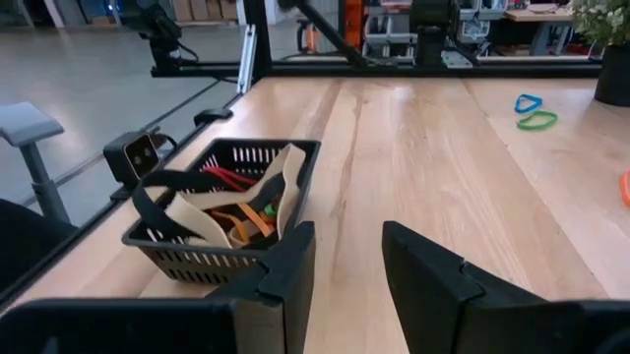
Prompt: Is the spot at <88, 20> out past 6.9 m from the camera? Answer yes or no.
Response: No

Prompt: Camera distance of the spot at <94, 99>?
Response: 2.77 m

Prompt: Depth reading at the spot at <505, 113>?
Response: 0.49 m

